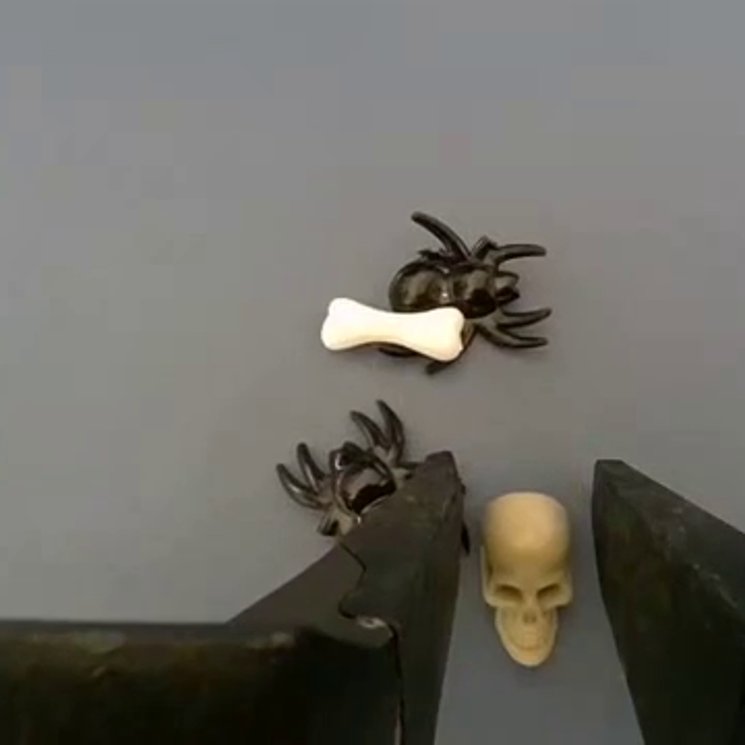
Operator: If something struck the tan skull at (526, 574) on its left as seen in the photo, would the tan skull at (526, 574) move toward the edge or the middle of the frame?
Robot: the edge
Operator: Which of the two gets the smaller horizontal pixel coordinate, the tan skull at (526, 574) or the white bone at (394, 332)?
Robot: the white bone
